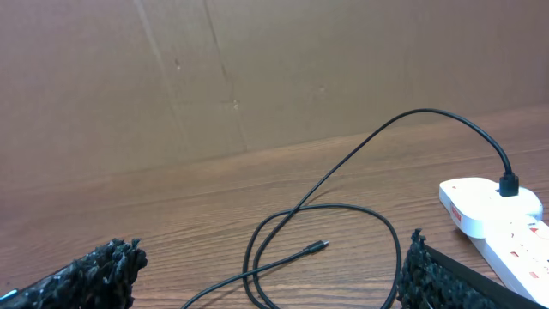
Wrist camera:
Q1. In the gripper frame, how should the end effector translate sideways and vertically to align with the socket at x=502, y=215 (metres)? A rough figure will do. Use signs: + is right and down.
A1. [0.22, 0.09]

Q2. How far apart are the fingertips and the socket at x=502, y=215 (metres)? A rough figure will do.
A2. 0.27

